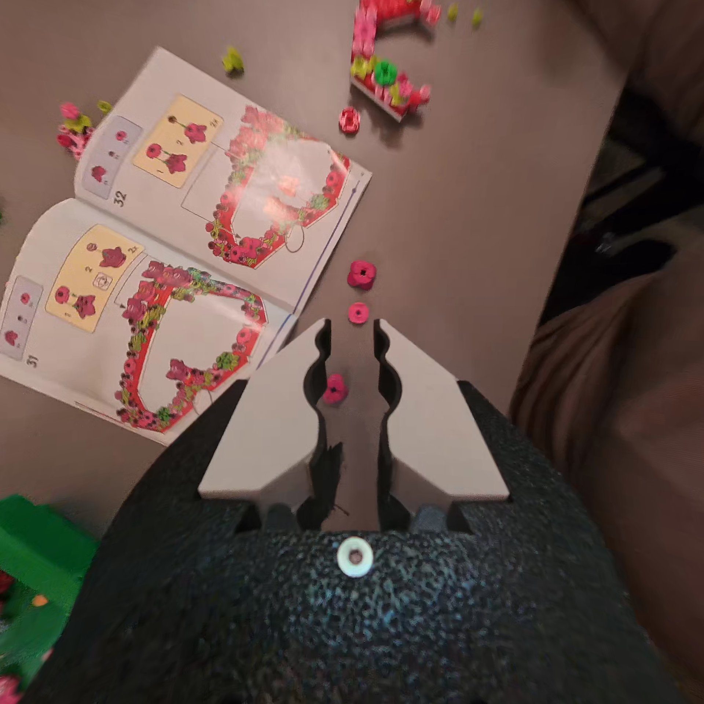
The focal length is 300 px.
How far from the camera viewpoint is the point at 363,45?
0.689 ft

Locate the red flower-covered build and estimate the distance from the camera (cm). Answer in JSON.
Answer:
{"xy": [384, 72], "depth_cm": 20.8}

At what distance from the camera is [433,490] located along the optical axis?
6.4 cm

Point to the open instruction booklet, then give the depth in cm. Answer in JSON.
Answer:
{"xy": [183, 244], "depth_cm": 20.8}

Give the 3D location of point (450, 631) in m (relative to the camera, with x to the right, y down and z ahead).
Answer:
(0.014, 0.040, 0.042)

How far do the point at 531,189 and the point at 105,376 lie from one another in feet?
1.155

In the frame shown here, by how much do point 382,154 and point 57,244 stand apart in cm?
23.1

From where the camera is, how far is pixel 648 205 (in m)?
0.376

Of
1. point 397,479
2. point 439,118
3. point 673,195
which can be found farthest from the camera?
point 673,195

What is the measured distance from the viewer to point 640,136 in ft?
0.902

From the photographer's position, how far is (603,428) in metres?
0.218

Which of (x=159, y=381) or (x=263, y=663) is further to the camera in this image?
(x=159, y=381)

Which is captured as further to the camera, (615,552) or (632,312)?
(632,312)

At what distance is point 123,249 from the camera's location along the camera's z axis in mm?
195

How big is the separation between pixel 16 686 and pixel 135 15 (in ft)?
1.520

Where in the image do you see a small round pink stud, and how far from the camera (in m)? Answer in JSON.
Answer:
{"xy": [358, 313], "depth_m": 0.228}

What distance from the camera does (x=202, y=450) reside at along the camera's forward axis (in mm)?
72

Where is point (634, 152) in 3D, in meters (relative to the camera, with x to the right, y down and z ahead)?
(0.275, -0.194, 0.288)

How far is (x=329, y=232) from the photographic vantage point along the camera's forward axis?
22.1 centimetres

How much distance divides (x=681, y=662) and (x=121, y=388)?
389mm
